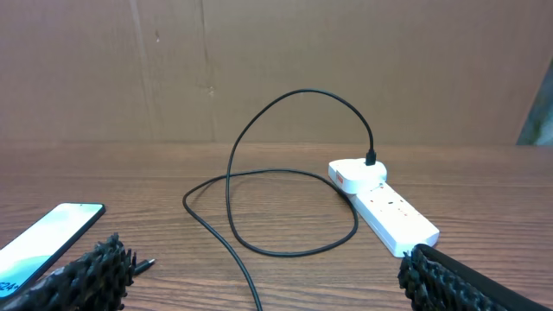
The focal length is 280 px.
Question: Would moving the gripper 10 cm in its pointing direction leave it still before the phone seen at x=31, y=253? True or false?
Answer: True.

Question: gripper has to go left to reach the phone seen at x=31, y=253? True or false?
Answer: True.

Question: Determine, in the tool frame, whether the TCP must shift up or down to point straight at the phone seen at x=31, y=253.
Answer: Down.

